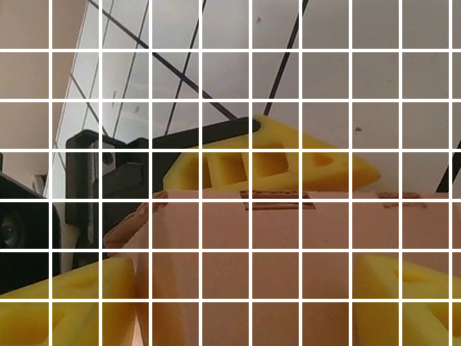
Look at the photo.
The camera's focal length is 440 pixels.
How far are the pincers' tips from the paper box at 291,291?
1.0cm
